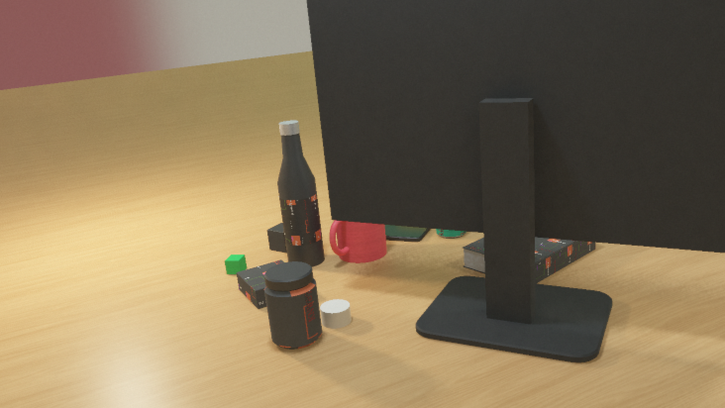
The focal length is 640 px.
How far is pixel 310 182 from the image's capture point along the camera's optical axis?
0.998 m

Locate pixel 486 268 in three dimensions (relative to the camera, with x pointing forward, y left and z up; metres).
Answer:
(0.777, -0.151, -0.079)

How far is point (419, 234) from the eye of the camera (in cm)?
110.3

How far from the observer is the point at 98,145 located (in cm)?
222.7

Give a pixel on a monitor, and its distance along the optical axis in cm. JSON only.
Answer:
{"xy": [548, 119], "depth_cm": 71.3}

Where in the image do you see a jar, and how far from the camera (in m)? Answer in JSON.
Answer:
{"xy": [292, 305], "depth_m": 0.766}

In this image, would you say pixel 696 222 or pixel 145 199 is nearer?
pixel 696 222

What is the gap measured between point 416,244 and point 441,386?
1.367 ft

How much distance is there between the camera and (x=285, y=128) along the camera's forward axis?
3.198 ft

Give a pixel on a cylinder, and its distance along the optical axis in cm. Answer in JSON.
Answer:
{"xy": [336, 314], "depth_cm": 82.5}

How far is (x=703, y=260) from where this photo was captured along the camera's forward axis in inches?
36.11

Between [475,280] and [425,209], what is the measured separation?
0.153 m

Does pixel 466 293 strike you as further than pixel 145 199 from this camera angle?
No

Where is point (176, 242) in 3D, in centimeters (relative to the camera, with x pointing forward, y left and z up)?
(120.5, 34.7, -7.1)

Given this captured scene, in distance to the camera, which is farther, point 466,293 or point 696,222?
point 466,293

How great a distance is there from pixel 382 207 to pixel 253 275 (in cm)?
23.4

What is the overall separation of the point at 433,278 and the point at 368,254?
12.6cm

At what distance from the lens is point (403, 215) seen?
0.838 m

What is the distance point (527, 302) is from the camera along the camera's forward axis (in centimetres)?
76.6

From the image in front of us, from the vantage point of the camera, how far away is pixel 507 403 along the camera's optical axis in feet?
2.126

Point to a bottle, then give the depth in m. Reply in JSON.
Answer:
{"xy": [298, 200], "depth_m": 0.994}
